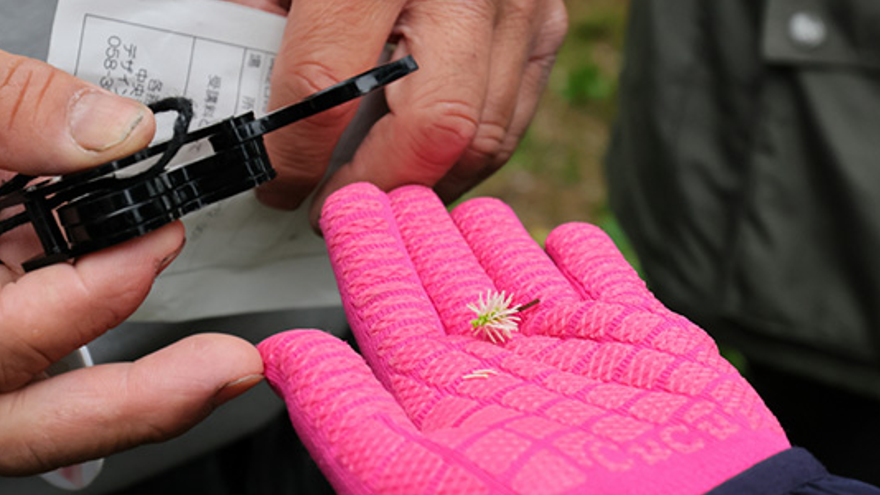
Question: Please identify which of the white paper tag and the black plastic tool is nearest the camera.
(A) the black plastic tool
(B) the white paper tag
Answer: (A) the black plastic tool

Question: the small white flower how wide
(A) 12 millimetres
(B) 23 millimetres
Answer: (A) 12 millimetres

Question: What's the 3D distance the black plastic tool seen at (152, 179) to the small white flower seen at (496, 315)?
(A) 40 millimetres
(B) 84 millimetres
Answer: (B) 84 millimetres

